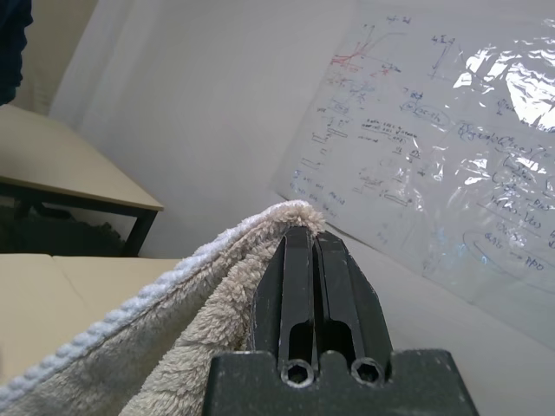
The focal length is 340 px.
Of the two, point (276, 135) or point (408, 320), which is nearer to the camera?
point (408, 320)

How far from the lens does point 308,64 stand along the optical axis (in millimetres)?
1433

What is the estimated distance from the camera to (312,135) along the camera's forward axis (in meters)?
1.37

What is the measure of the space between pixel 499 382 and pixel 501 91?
0.84 meters

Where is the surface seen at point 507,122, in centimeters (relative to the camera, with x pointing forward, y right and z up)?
(100.4, 70.3, 25.8)

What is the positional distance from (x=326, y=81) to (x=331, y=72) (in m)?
0.04

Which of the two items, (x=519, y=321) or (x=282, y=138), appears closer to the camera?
(x=519, y=321)

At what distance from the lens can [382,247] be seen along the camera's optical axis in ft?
3.75

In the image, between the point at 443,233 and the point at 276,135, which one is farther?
the point at 276,135

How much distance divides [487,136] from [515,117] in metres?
0.09

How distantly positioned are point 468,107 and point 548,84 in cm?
20.0

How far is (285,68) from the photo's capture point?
1.49m

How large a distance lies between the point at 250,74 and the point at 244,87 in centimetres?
6.4

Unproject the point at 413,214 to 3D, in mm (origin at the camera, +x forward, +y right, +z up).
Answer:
(1105, 459, -17)

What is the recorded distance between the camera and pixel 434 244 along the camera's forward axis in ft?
3.46

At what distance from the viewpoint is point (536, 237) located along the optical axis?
917mm

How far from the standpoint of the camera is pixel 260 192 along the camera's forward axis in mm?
1473

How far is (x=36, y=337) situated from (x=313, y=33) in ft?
4.67

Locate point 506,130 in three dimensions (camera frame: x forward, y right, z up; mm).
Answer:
(1002, 696, 234)

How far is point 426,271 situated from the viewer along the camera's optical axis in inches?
41.68

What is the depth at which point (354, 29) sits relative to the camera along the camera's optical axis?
134.4cm
